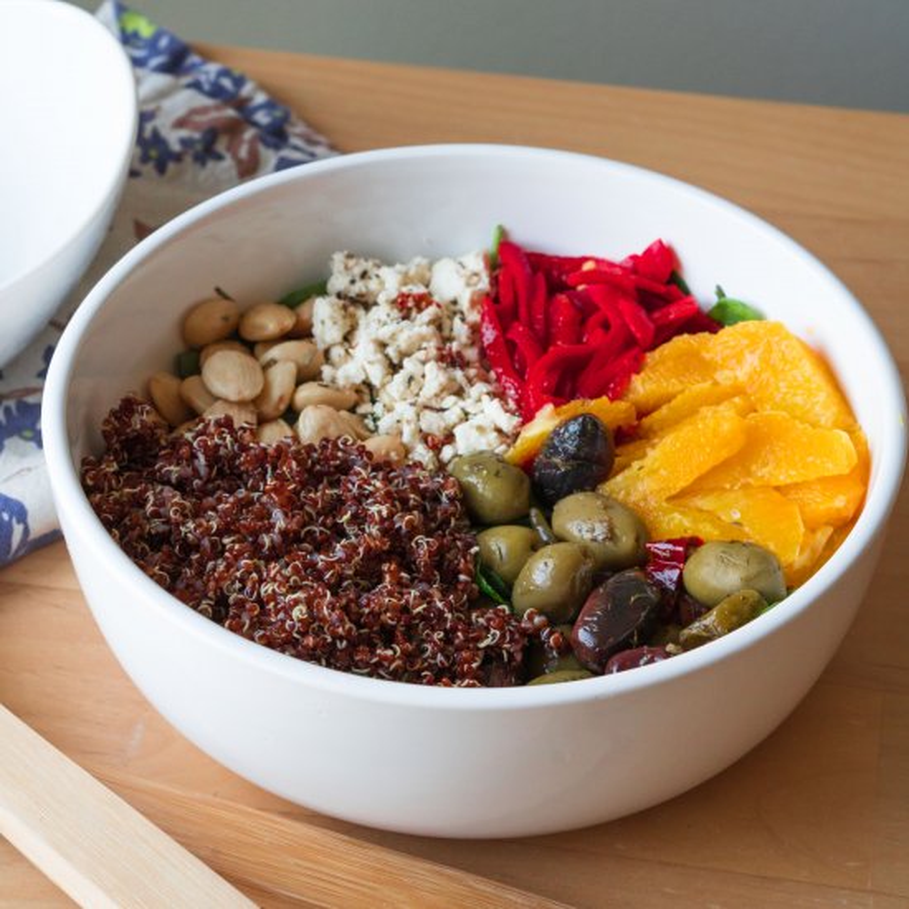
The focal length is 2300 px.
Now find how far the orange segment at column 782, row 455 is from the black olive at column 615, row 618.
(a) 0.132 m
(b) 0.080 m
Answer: b
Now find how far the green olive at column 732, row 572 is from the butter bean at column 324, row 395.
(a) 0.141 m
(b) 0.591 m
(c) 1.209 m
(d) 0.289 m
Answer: a
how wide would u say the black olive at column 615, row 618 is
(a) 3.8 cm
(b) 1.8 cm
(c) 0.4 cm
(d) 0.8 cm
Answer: b
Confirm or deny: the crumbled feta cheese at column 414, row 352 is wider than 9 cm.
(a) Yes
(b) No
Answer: b
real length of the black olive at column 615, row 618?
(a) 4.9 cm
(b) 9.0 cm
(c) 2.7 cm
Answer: c
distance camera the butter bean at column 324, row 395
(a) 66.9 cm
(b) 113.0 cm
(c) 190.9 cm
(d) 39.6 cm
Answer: a
